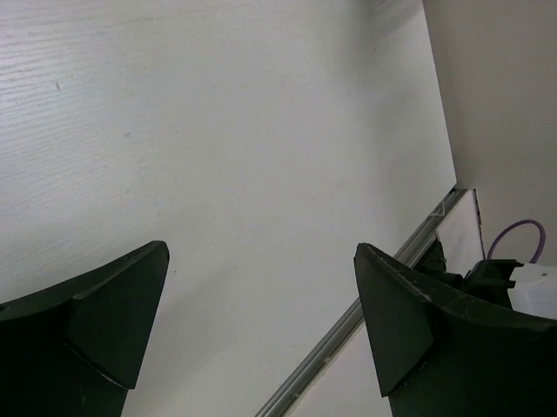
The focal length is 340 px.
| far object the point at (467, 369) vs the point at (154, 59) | The point at (154, 59) |
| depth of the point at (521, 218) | 27.7 inches |
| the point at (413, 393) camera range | 3.5 inches |
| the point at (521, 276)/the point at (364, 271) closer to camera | The point at (364, 271) |
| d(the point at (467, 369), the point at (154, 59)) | 11.5 inches |
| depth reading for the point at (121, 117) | 10.2 inches |
